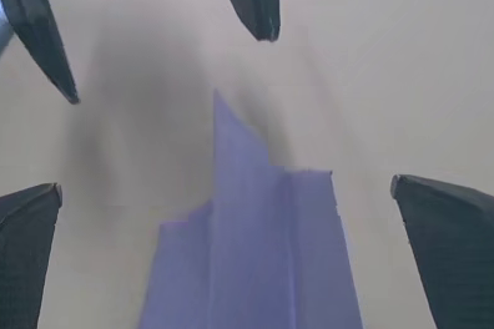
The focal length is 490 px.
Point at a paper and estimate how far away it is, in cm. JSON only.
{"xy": [265, 257], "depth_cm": 17.2}
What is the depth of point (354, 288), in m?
0.164
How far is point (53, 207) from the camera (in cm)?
9.9
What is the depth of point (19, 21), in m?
0.161
